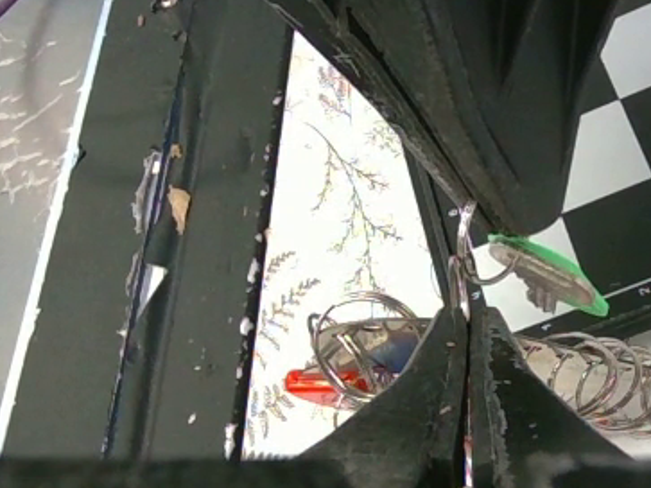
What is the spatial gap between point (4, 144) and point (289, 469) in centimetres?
47.4

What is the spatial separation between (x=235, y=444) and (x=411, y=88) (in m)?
0.24

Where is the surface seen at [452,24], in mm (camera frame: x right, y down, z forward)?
(18, -31, 107)

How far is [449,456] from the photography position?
0.08 meters

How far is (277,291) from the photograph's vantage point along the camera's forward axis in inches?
13.66

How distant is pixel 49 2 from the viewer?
0.51 metres

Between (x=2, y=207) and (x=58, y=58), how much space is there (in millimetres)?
94

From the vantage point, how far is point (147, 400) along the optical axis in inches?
14.07

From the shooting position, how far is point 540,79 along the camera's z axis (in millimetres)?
131

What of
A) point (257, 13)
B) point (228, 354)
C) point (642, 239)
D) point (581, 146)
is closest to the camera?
point (642, 239)

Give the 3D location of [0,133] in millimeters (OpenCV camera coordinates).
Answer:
(-179, -63, 477)

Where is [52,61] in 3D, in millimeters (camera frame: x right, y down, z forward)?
(-153, -105, 480)

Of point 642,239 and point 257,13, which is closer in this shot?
point 642,239

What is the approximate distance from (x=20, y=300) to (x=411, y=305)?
0.687 feet

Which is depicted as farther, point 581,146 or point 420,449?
point 581,146

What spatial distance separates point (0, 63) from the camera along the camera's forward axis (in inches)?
19.86

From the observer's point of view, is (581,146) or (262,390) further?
(262,390)

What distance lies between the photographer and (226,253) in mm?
368

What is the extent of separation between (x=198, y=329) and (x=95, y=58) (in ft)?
0.63

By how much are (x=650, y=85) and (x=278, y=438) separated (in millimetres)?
200

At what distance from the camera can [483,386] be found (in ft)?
0.33

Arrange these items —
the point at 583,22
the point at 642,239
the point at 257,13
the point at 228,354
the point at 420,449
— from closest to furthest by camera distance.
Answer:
the point at 420,449 → the point at 583,22 → the point at 642,239 → the point at 228,354 → the point at 257,13

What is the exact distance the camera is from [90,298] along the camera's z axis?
393 mm
